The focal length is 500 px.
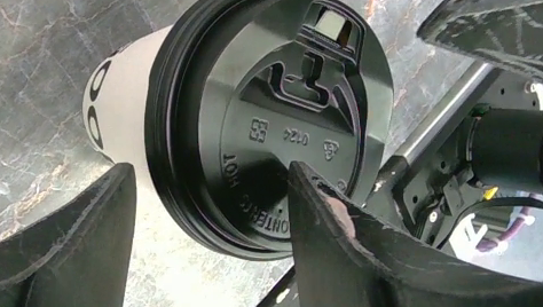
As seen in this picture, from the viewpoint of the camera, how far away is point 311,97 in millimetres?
156

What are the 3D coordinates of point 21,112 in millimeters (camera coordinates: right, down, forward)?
(-111, -18, 207)

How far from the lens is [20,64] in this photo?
0.205m

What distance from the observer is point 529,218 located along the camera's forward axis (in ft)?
1.586

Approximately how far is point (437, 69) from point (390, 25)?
0.065m

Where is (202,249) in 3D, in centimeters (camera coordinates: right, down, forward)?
(-3.9, 5.3, 27.7)

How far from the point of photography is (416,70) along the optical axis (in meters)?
0.380

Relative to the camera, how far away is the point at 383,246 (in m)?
0.089

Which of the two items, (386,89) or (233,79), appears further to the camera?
(386,89)

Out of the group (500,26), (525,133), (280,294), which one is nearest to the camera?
(500,26)

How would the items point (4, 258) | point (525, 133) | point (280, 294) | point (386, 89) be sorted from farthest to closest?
point (525, 133)
point (280, 294)
point (386, 89)
point (4, 258)

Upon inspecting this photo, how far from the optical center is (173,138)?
129 millimetres

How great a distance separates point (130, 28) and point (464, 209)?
314mm

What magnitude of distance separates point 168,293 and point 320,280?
0.584 ft

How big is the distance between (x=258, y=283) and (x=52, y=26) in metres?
0.188

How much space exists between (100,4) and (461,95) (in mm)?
304

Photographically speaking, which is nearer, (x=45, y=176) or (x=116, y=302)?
(x=116, y=302)

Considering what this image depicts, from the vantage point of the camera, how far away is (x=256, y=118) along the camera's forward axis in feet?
0.465

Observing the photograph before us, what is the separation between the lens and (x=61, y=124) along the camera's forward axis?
21.9 cm

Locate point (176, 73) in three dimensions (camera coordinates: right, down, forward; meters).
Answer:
(-0.025, -0.021, 0.128)

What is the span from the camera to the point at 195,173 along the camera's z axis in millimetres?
131

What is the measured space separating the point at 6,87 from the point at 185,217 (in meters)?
0.121

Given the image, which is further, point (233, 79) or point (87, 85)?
point (87, 85)
